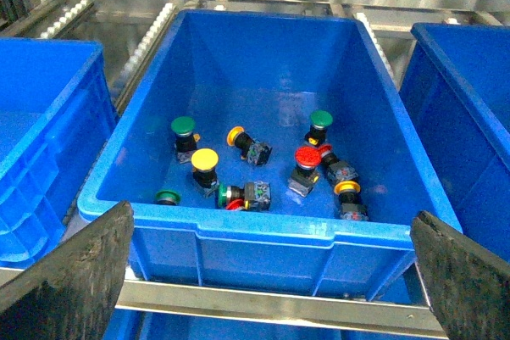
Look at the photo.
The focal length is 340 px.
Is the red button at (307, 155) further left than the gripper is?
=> No.
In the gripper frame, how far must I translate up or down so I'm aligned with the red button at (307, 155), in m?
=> 0.209 m down.
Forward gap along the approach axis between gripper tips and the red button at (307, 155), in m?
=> 0.361 m.
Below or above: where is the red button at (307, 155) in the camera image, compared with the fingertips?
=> Above.
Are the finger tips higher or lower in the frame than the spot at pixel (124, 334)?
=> Higher.
